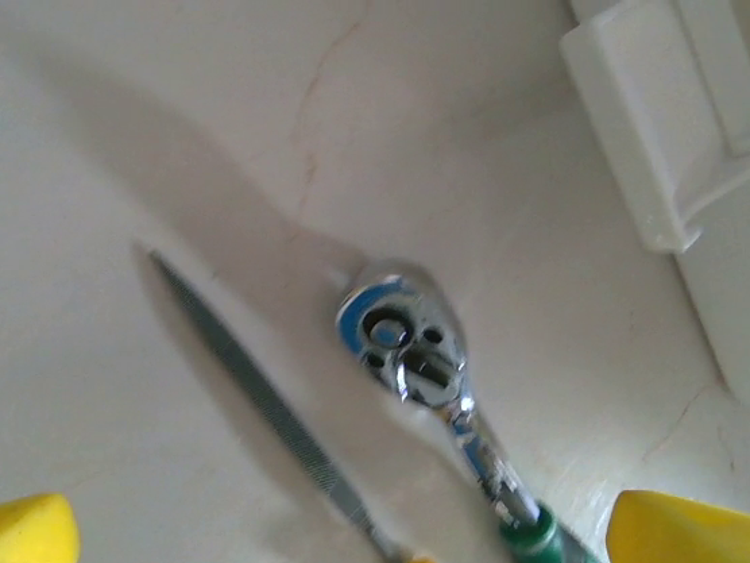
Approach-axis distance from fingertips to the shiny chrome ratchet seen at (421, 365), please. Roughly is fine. about 47 mm
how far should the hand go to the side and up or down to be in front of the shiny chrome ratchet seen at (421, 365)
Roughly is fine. 20 mm to the right / 5 mm up
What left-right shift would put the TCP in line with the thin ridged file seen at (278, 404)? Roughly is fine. 16 mm to the left
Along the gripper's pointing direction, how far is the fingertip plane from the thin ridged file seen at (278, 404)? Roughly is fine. about 48 mm
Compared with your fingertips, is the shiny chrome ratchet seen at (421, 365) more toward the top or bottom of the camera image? top
